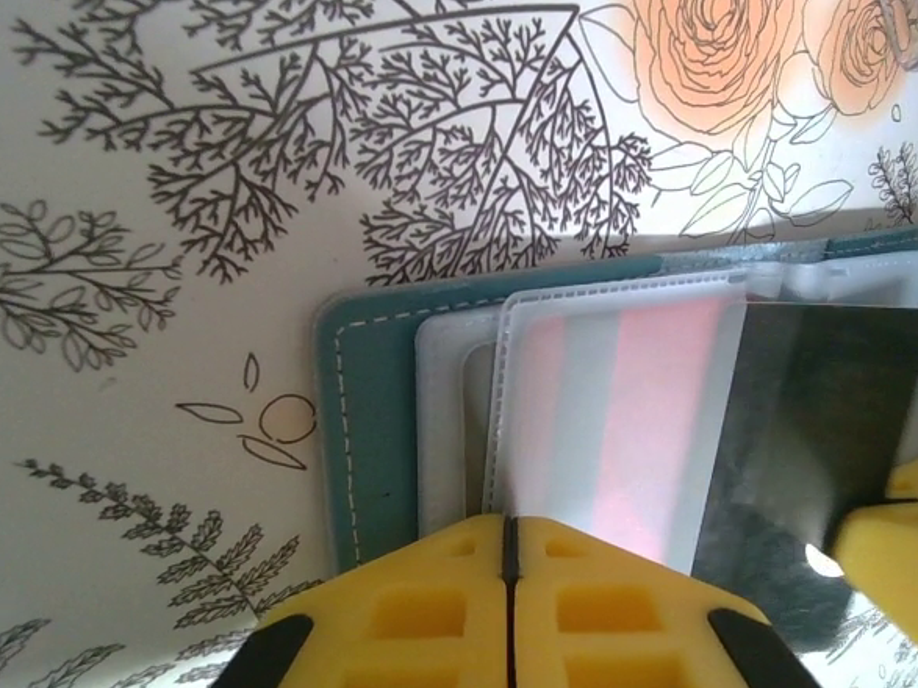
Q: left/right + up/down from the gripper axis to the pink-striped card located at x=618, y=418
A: 1.8 centimetres right; 1.3 centimetres up.
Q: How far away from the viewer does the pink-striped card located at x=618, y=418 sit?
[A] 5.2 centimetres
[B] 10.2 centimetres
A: B
